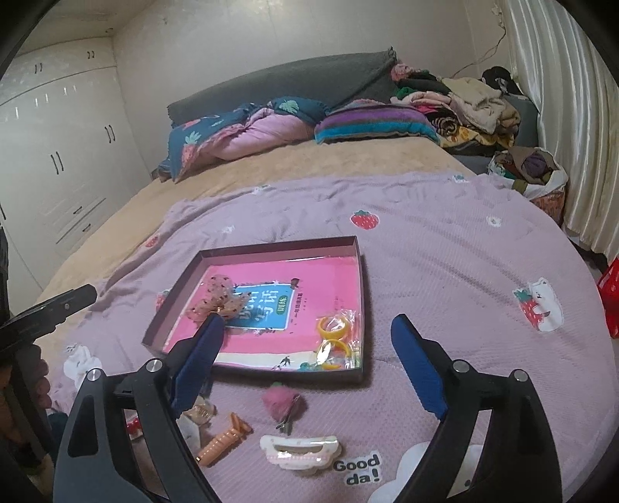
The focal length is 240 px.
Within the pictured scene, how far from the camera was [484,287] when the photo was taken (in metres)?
0.268

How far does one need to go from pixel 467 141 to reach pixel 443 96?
0.353 meters

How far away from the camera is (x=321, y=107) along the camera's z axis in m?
1.183

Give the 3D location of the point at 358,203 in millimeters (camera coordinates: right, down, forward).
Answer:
(117, -117, 526)

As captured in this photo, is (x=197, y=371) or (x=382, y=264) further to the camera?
(x=382, y=264)

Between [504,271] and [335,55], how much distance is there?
2165 millimetres

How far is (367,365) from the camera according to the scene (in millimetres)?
236

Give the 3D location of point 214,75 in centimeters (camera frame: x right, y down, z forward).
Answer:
(-90.1, -174.5, 169.3)

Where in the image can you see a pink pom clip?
[280,400]

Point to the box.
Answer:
[358,279]

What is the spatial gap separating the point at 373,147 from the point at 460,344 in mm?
892

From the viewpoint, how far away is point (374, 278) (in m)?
0.336

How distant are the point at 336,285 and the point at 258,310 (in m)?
0.120

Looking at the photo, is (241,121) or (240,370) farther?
(241,121)

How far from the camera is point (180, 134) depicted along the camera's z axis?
3.875ft

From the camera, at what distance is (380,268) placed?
13.74 inches

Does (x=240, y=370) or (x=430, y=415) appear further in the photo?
(x=240, y=370)

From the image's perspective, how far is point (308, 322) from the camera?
0.996ft

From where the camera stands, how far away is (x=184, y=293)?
0.381 m

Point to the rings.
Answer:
[332,327]
